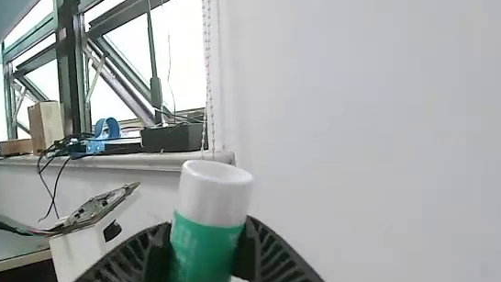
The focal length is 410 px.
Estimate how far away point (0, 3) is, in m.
1.64
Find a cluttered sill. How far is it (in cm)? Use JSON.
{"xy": [141, 161], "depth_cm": 83.3}
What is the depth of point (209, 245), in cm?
11.7
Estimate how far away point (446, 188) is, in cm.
41.7
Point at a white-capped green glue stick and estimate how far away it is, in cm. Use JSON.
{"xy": [194, 268], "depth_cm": 11.8}
